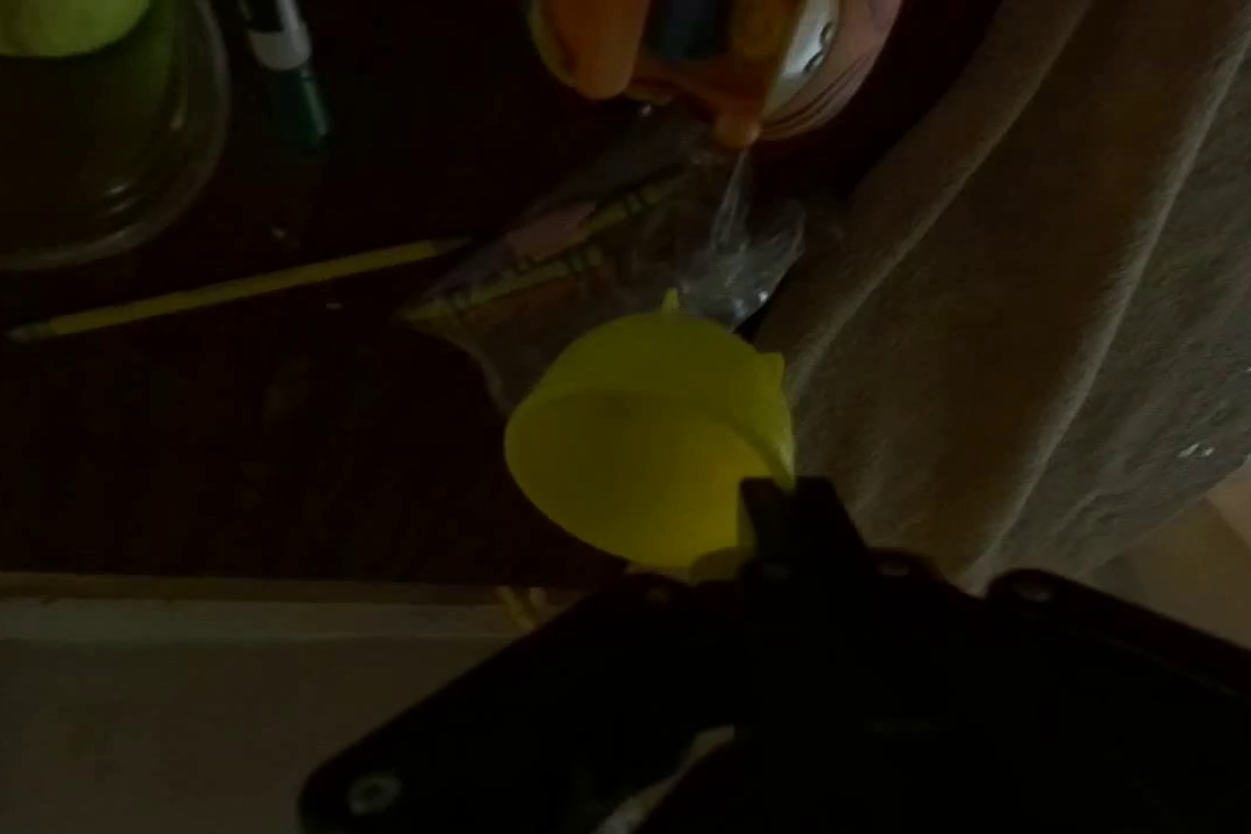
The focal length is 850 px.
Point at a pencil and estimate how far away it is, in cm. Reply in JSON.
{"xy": [238, 289], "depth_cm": 33.1}
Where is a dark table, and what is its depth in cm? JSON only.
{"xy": [298, 465], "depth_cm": 41.5}
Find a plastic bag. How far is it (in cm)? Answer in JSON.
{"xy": [633, 249], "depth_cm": 34.8}
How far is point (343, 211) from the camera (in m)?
0.318
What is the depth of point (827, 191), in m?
0.361
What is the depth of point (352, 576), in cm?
49.8
